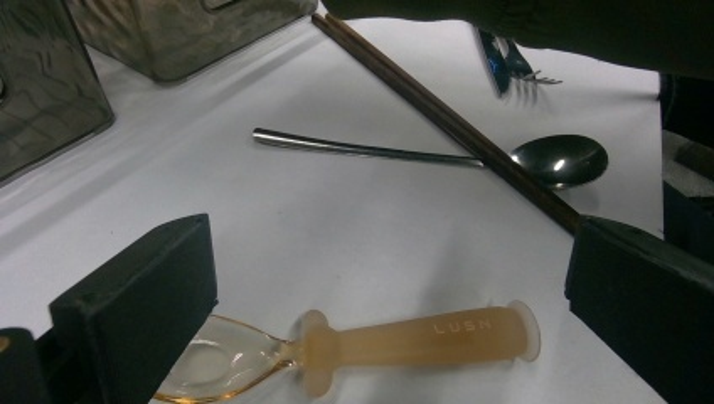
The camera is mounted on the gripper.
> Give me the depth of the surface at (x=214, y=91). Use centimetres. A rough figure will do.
21 cm
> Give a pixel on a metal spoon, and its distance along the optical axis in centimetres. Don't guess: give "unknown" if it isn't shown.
(x=556, y=159), 19 cm
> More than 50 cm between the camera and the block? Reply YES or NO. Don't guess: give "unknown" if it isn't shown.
unknown
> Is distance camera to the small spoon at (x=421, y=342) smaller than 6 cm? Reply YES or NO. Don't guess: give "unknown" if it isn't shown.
NO
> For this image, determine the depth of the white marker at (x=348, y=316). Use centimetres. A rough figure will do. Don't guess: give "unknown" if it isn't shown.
unknown
